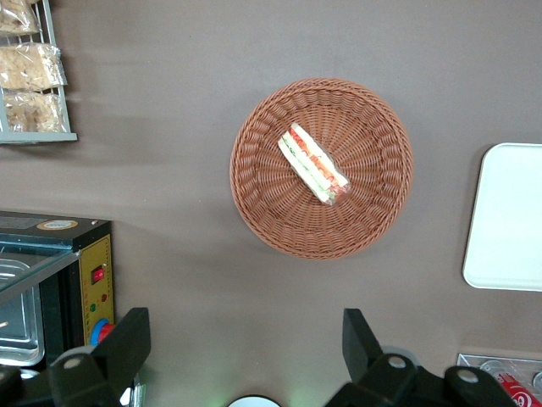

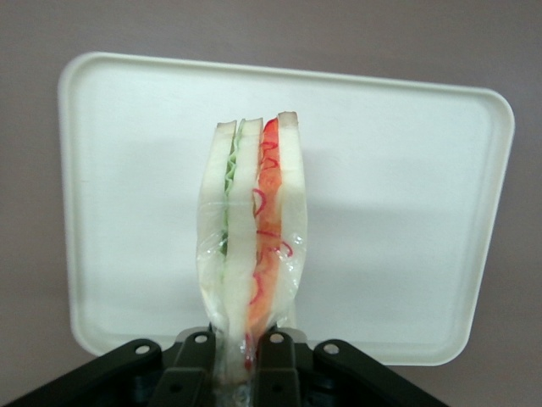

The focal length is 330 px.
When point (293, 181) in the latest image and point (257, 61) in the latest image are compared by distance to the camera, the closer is point (293, 181) in the latest image.
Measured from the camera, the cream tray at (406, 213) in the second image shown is 0.303 meters away.
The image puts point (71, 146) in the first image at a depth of 0.602 meters.
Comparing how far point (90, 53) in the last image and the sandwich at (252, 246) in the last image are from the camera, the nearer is the sandwich at (252, 246) in the last image.
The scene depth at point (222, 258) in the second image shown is 0.132 meters.
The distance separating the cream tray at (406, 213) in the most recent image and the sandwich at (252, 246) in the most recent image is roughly 0.216 meters.
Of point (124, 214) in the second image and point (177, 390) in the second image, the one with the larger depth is point (124, 214) in the second image.
